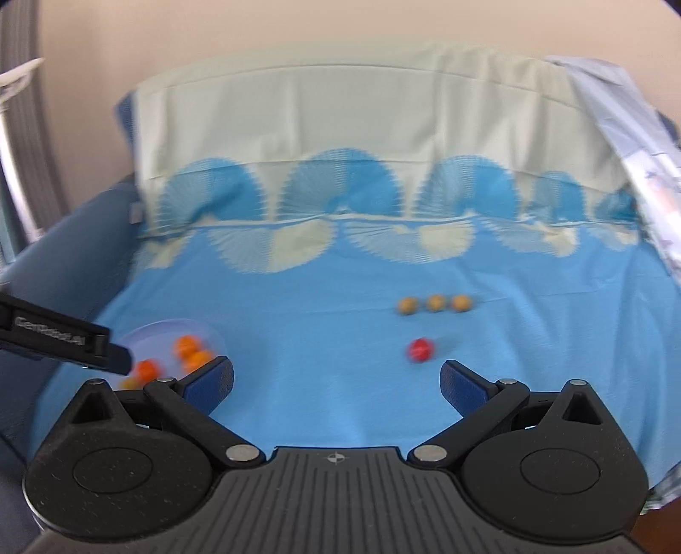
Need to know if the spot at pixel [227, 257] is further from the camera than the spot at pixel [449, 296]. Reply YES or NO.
YES

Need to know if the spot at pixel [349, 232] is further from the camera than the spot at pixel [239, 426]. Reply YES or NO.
YES

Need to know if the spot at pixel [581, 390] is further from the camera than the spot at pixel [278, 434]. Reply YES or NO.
NO

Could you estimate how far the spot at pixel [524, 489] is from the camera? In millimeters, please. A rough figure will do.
Around 41 mm

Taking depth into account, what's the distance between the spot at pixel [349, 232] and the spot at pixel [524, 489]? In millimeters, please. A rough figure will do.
Around 612 mm

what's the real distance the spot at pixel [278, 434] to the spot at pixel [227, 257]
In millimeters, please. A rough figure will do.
Around 363 mm

